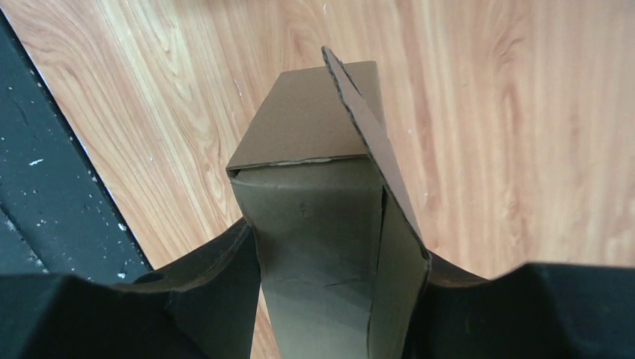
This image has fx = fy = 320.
1. From where this photo was taken, how far away is the point at (x=47, y=134)?
About 216 mm.
2. Camera distance of the point at (x=627, y=127)?
About 360 mm.
3. Estimate depth: the point at (x=260, y=155).
About 107 mm.
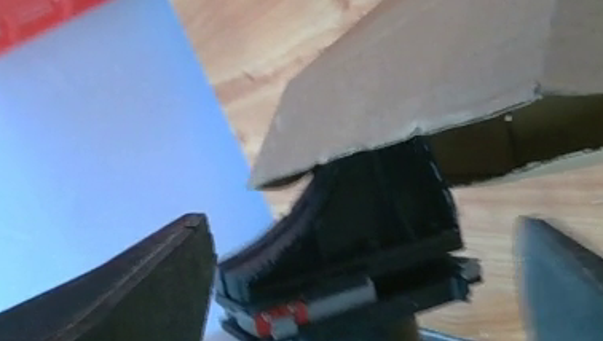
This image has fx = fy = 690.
4. From where this photo was taken, how far away is the point at (x=517, y=295)?
About 443 mm.
5. Camera distance of the point at (x=176, y=27)?
About 794 mm.
6. Estimate depth: the point at (x=69, y=223).
About 747 mm.
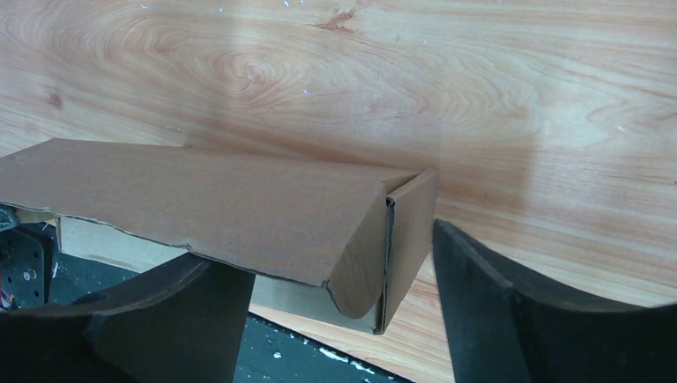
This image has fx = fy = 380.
7. From where this photo was taken, how far away is the point at (x=52, y=87)?
About 319 mm.
8. Camera distance of the point at (x=655, y=25)?
About 160 mm.
9. Estimate depth: the point at (x=110, y=363).
About 60 mm.
